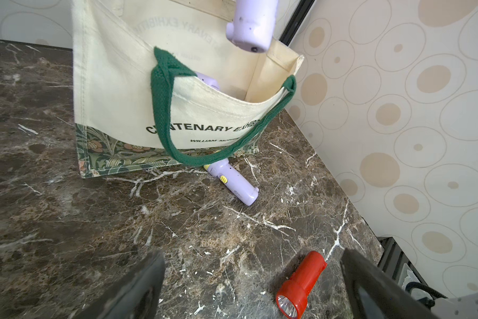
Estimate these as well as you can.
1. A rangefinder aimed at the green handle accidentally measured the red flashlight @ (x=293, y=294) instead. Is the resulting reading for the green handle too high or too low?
too high
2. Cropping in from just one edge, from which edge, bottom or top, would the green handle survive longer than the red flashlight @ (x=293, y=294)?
bottom
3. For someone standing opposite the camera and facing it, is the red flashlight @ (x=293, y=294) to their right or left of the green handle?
left
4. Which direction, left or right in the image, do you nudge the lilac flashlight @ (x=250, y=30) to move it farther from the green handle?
right
